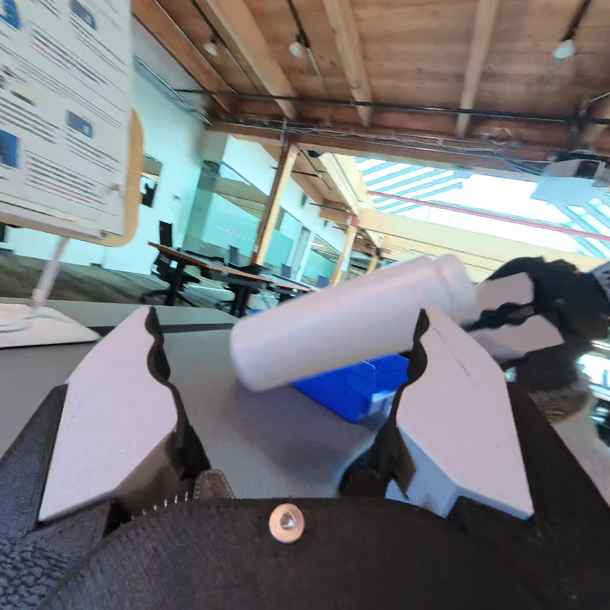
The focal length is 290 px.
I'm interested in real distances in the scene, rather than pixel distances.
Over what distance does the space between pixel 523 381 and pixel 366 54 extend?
428.3 cm

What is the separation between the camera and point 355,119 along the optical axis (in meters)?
4.557

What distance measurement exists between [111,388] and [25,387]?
315mm

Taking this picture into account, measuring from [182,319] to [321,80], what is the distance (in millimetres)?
4574

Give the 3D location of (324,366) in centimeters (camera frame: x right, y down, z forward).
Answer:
(1.5, 5.4, 24.7)

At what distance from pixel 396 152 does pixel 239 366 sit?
4.818 metres

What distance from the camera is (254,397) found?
17.01 inches

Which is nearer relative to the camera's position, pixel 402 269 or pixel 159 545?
pixel 159 545

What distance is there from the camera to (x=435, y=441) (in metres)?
0.066

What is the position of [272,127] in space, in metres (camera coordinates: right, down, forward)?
(-0.567, -2.892, 5.012)

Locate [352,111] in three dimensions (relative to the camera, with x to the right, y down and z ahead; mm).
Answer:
(670, -2789, 4519)

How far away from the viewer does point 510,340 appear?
23.0 centimetres

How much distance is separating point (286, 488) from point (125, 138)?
0.558m

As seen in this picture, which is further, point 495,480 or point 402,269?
point 402,269

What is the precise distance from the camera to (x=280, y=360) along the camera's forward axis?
247mm

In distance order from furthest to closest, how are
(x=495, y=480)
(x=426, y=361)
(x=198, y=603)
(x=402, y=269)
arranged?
(x=402, y=269) > (x=426, y=361) > (x=495, y=480) > (x=198, y=603)

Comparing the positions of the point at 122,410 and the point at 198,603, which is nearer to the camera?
the point at 198,603

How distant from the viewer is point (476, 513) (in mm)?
54

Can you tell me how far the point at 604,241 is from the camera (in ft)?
15.926

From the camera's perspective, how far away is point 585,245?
5060 millimetres

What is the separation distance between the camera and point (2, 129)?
330 millimetres

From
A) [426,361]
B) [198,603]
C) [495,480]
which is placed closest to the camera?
[198,603]

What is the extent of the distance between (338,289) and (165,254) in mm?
2782
